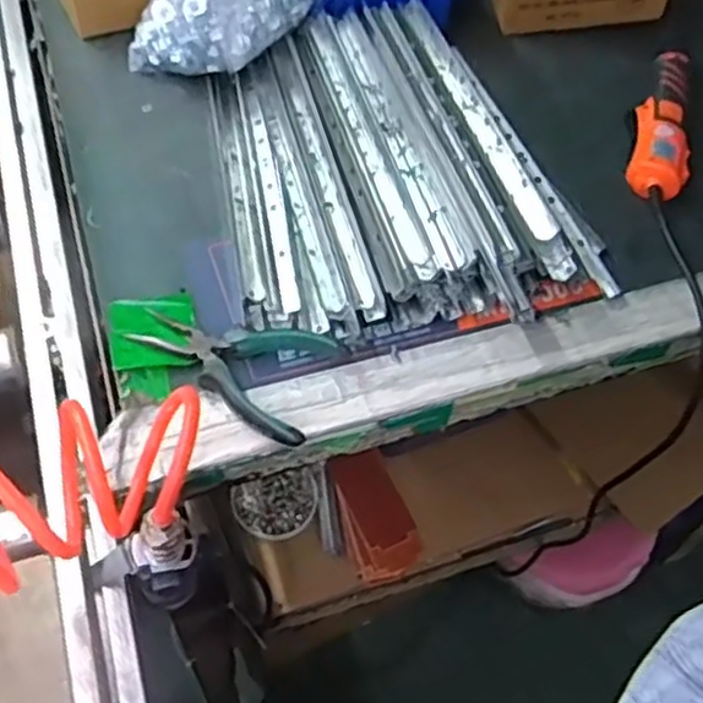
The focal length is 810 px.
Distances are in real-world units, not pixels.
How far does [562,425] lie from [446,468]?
0.526 feet

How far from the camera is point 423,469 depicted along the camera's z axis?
970 millimetres

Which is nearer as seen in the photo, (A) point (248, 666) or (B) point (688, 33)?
(B) point (688, 33)

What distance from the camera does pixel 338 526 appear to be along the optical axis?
92.1 cm

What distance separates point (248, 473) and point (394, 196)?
0.244 m

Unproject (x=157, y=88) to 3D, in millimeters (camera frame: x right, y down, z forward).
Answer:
(-182, -246, 753)

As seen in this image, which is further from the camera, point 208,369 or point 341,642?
point 341,642

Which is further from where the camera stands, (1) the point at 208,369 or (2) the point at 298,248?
(2) the point at 298,248

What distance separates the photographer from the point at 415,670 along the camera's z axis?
46.80 inches

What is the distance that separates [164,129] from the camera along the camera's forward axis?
726 mm

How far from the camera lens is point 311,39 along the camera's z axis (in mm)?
746

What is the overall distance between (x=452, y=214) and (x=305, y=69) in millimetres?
227

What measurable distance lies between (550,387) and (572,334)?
1.76 inches

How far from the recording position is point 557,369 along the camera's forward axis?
60.8 centimetres

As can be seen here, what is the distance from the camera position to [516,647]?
50.48 inches

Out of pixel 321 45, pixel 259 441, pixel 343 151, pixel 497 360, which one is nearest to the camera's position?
pixel 259 441

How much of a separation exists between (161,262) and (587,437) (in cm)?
59.4

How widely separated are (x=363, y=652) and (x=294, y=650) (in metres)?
0.099

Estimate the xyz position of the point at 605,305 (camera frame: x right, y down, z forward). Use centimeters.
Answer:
(20.4, -3.7, 64.2)

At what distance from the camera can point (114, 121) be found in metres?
0.735

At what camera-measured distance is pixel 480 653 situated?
4.123 ft

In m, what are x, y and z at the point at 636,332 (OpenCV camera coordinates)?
(0.226, -0.015, 0.636)

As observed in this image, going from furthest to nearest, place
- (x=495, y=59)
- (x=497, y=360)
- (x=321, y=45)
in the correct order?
(x=495, y=59), (x=321, y=45), (x=497, y=360)
